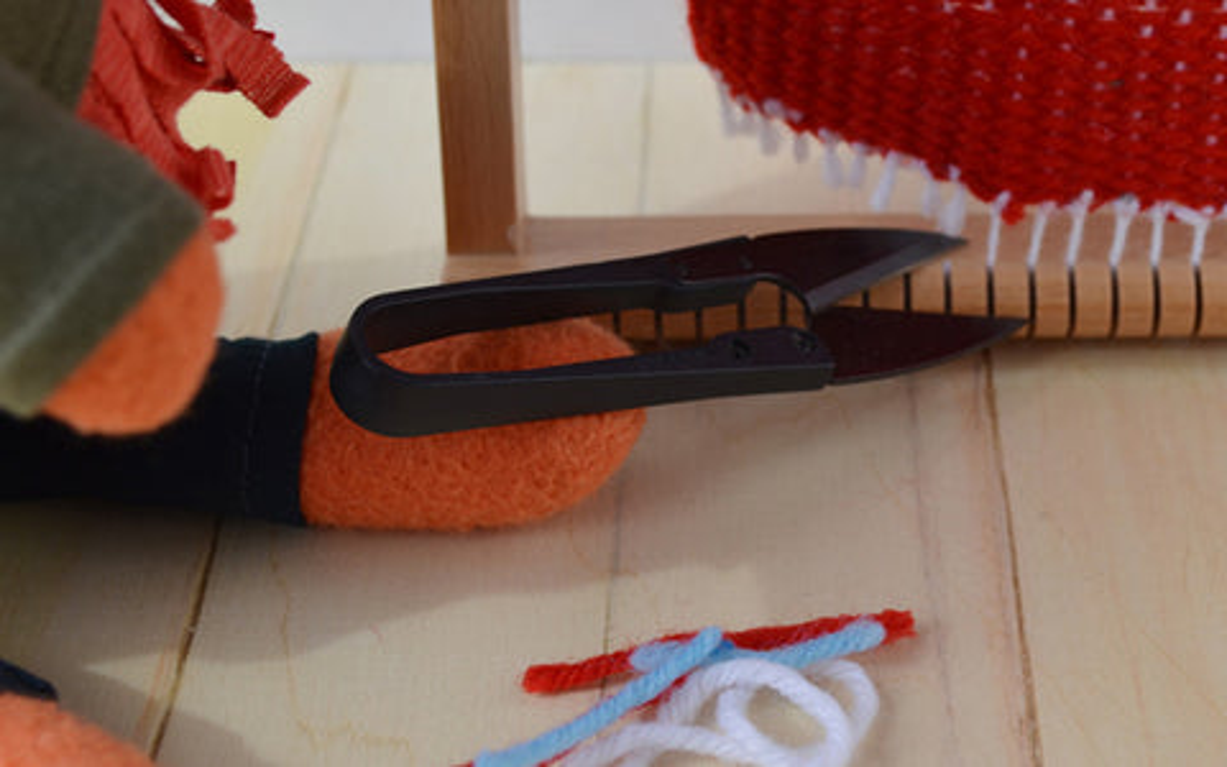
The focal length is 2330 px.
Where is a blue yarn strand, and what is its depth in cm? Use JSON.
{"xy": [778, 655], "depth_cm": 32.8}
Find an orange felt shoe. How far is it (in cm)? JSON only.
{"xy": [463, 456], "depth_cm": 34.3}
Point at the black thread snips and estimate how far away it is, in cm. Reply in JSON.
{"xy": [673, 366], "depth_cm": 33.8}
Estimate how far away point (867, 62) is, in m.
0.366
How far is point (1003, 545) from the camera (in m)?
0.350
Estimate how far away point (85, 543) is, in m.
0.352
